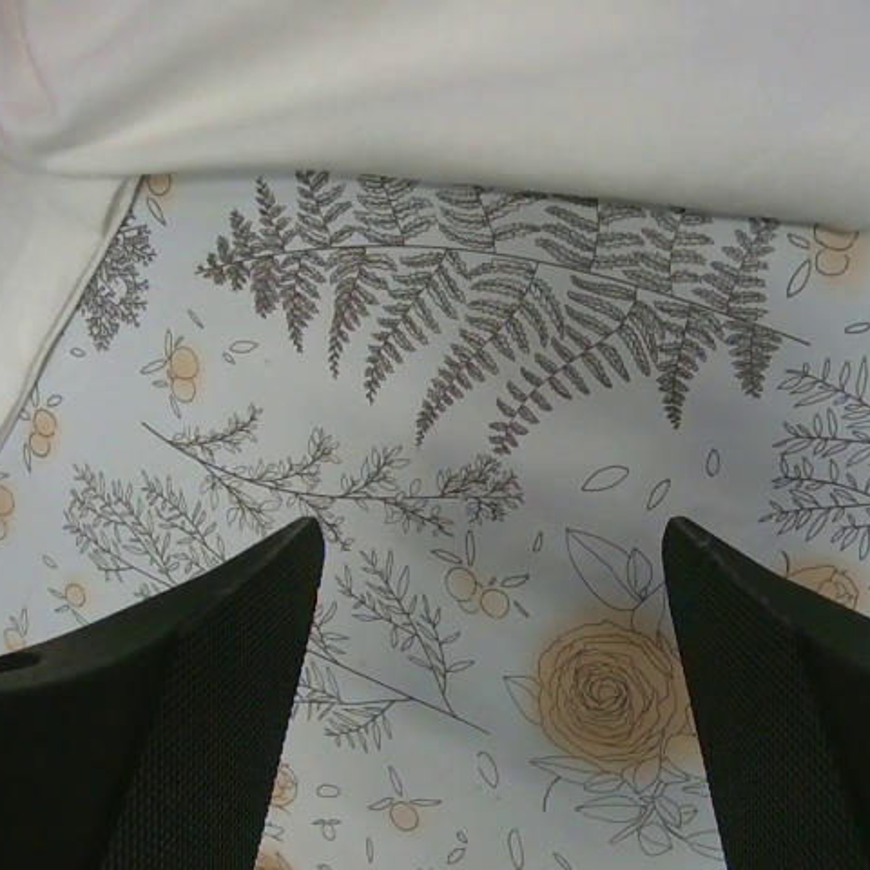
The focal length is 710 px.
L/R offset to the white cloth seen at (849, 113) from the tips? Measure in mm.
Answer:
76 mm to the right.
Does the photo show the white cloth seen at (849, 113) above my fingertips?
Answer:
Yes.
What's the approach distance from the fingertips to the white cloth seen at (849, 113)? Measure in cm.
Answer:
It's 6.9 cm.
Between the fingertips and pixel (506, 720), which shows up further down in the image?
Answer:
In the image, pixel (506, 720) appears further down.
